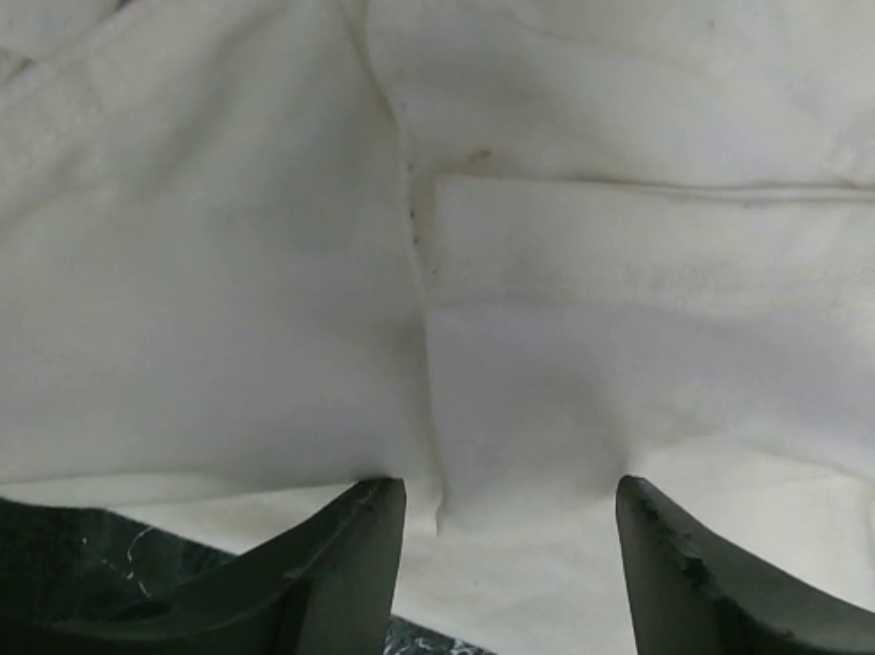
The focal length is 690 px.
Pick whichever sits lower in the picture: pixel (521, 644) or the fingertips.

Pixel (521, 644)

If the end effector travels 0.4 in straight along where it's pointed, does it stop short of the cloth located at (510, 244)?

Yes

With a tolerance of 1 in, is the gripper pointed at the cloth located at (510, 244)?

No

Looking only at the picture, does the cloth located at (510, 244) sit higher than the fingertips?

Yes

